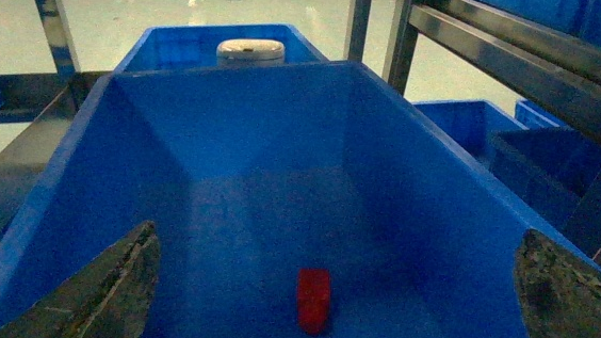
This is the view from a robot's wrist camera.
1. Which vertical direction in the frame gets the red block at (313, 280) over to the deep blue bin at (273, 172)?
Up.
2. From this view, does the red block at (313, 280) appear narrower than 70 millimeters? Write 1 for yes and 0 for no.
1
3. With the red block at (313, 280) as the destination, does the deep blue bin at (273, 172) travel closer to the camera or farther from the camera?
Closer.
